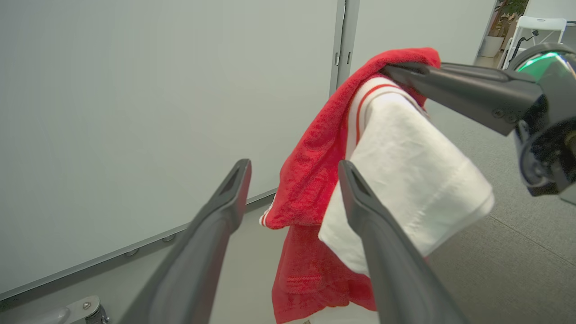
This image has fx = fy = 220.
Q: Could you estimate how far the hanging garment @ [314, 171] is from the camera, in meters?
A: 0.172
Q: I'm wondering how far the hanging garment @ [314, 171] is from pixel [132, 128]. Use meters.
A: 0.484
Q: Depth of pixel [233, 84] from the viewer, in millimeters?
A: 542
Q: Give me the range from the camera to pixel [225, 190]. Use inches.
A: 3.5
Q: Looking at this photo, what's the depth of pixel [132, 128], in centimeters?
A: 47.1
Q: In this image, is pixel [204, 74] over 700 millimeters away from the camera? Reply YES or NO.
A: NO
